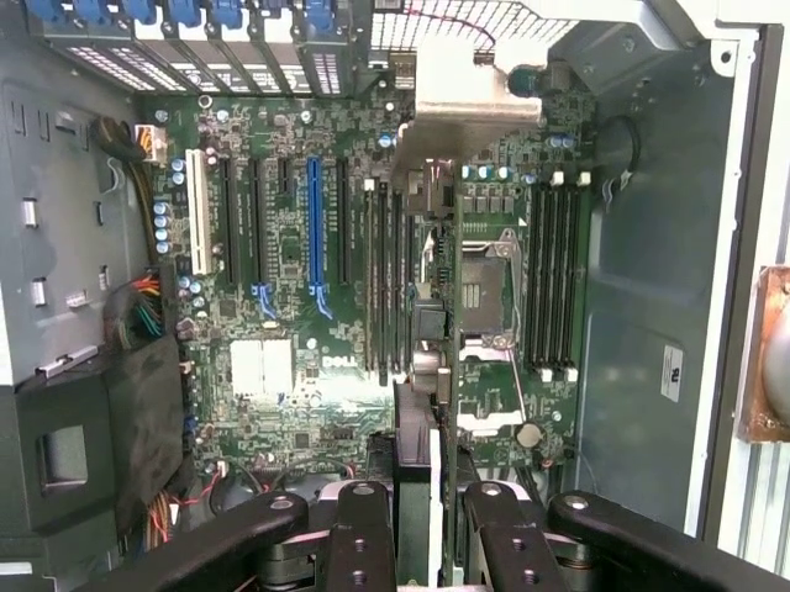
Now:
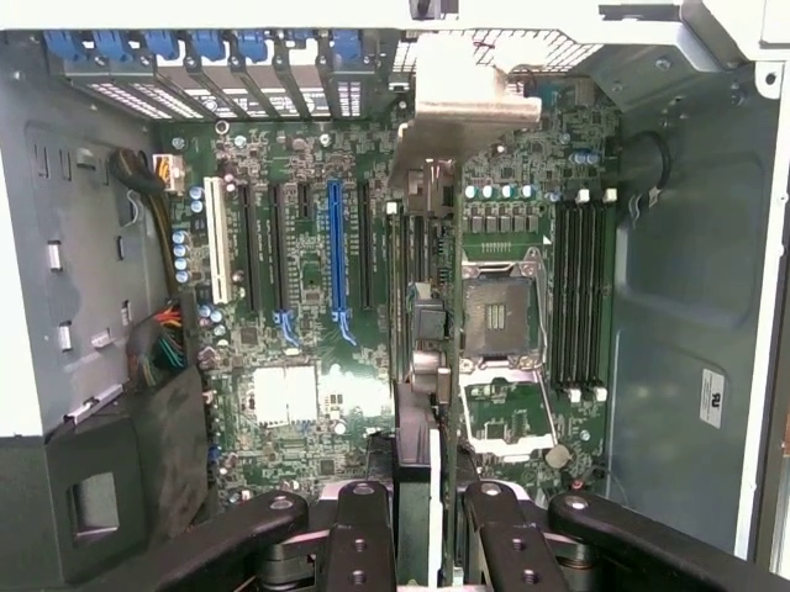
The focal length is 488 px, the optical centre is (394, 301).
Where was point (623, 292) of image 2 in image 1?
[596, 275]
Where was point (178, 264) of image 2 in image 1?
[159, 234]
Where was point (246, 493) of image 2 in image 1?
[221, 465]
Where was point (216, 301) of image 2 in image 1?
[195, 272]
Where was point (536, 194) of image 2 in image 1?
[512, 176]
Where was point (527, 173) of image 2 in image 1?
[504, 155]
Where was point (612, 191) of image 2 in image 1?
[586, 175]
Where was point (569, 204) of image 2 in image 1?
[544, 186]
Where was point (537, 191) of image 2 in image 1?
[514, 173]
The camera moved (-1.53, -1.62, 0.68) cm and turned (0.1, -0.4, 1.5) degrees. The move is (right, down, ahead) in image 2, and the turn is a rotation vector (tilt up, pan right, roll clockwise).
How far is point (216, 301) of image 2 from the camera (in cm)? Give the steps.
Same point in image 1: (195, 272)
Lens distortion: small
Without the rotation = (195, 272) rotated by (-0.1, 0.4, -1.5) degrees = (198, 278)
Disparity in y = 278 − 301 = -23 px
Pixels from centre = 278 − 301 = -23 px
Depth = (focal length × move down − pixels from centre × move ahead) / disparity = (488 × (-1.62) − (-23) × 0.68) / (-23) = (-790.56 − (-15.64)) / (-23) = -774.92 / (-23) = 33.7 cm
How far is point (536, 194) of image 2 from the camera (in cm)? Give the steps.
Same point in image 1: (512, 176)
Lens distortion: small
Without the rotation = (512, 176) rotated by (-0.1, 0.4, -1.5) degrees = (512, 174)
Disparity in x = 512 − 536 = -24 px
Pixels from centre = 512 − 394 = 118 px
Depth = (focal length × move right − pixels from centre × move ahead) / disparity = (488 × (-1.53) − 118 × 0.68) / (-24) = (-746.64 − 80.24) / (-24) = -826.88 / (-24) = 34.5 cm
